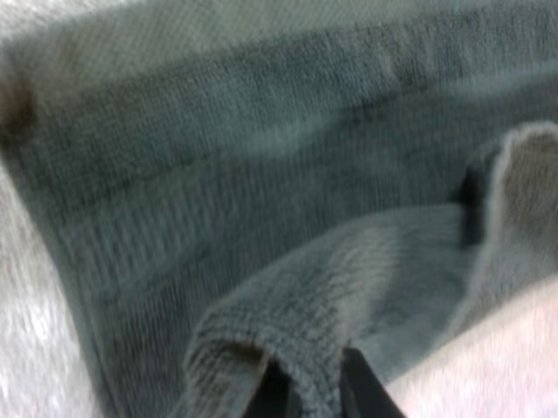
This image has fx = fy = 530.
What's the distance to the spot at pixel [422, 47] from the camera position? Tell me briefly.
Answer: Looks like 6 in.
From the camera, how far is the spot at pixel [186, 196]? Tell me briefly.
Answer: 4 in from the camera.
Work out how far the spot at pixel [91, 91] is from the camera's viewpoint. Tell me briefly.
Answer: Somewhere near 4 in.
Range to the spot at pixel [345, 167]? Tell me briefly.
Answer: Estimated at 5 in.
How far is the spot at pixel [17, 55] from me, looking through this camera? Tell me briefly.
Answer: It's about 3 in away.
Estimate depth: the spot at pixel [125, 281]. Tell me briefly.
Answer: I'd say 4 in.
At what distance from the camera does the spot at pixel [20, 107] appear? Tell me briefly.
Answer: Somewhere near 4 in.
